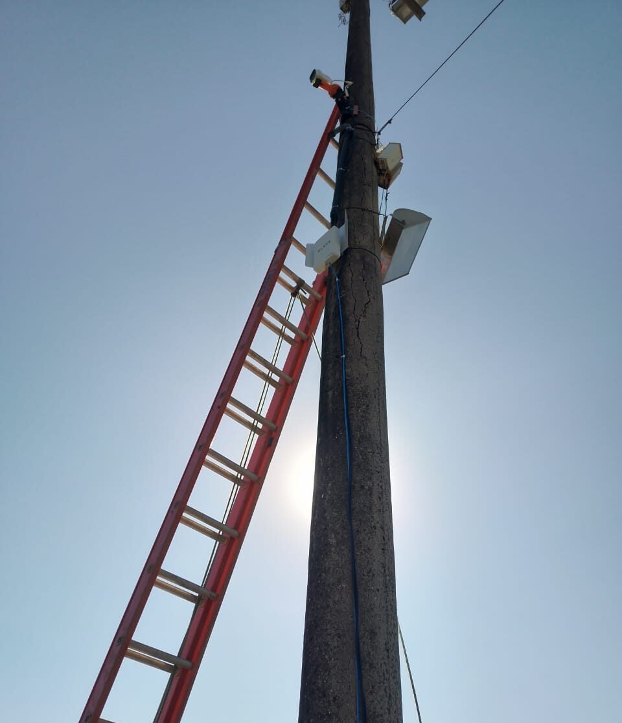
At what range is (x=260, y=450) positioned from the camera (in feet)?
18.6

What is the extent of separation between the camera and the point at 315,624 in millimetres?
2451

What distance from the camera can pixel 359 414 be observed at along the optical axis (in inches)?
114

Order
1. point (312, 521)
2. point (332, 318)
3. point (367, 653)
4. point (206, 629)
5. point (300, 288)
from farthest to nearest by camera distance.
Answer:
point (300, 288) > point (206, 629) > point (332, 318) > point (312, 521) > point (367, 653)

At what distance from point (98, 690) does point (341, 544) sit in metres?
2.45

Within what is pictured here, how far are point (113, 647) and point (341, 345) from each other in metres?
2.63

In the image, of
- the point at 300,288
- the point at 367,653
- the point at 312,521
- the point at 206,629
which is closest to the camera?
the point at 367,653

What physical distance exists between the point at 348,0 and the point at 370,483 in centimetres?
637

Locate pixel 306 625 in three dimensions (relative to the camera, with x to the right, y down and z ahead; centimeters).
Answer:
(-2, 101, 251)

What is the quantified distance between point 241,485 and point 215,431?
56cm

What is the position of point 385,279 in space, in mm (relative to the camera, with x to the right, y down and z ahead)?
(460, -506, 4102)

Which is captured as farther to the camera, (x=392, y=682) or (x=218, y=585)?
(x=218, y=585)

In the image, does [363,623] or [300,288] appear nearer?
[363,623]

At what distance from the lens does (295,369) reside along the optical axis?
20.4 feet

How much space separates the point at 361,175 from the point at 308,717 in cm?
299

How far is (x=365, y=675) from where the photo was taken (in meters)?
2.27

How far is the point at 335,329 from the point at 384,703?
168 centimetres

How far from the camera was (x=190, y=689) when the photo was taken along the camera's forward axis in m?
4.54

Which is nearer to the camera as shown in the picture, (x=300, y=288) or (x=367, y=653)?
(x=367, y=653)

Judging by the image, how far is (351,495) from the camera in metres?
2.67

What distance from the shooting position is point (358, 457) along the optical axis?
9.11 ft

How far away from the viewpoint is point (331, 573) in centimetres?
251

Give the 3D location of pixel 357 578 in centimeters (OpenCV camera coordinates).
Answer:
(18, 81, 247)
